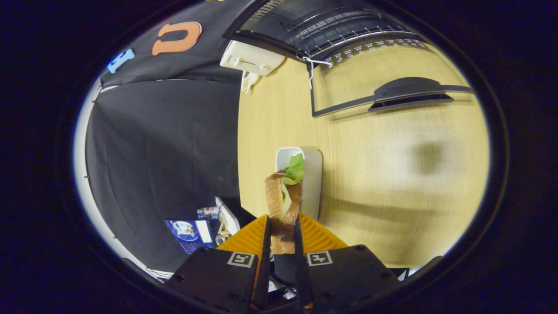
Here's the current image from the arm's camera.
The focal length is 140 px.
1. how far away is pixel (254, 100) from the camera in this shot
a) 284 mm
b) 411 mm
b
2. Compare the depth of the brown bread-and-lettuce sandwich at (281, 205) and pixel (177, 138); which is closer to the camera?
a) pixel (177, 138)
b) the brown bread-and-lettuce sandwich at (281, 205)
b
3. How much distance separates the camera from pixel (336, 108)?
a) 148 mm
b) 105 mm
a
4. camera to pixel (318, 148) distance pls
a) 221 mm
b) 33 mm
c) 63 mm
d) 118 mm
a
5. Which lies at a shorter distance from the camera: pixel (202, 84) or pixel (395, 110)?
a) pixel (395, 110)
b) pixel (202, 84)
a
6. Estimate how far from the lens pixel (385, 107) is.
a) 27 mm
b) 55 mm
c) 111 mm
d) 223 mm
c
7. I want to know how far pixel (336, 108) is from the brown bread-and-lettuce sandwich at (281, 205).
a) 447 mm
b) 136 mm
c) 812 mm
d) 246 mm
b
